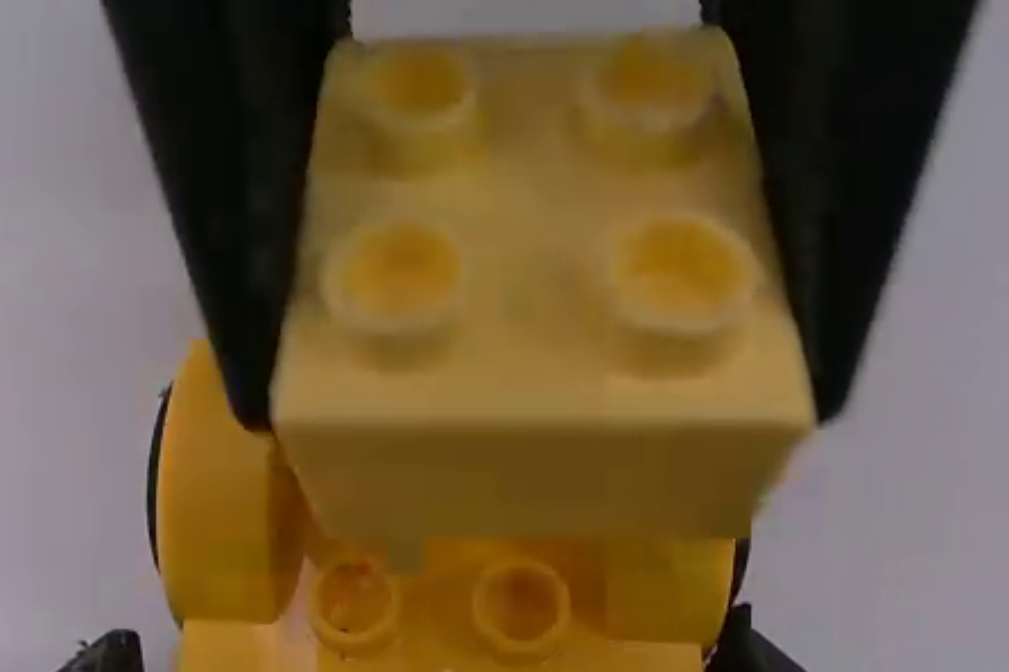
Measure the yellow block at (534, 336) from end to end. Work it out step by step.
Physical size ≈ 3.9 cm
Edge pixels: (507, 42), (554, 537)
Size in pixels = √((554 - 507)² + (537 - 42)²) = 497 px
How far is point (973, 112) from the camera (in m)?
0.140
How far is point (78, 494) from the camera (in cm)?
11.9
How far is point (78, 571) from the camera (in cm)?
11.3
